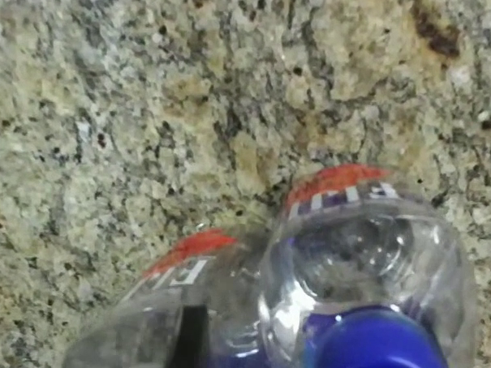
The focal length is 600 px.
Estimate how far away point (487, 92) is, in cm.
27.4
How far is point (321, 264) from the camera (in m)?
0.174
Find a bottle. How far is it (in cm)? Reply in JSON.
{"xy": [368, 320], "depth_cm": 14.1}
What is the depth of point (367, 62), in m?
0.275
